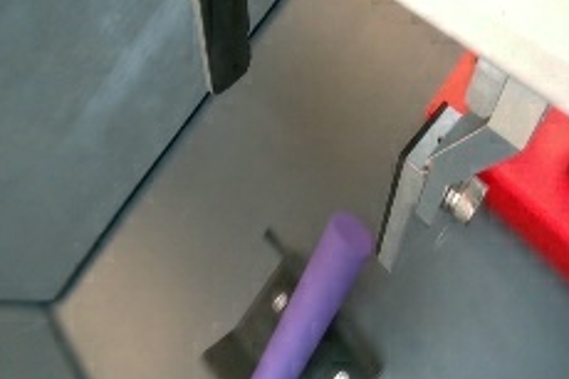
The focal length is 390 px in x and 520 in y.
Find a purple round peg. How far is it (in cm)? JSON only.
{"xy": [345, 243], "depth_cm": 24.9}
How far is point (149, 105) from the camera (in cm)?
42.0
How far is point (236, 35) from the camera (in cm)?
15.6
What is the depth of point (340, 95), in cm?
40.3
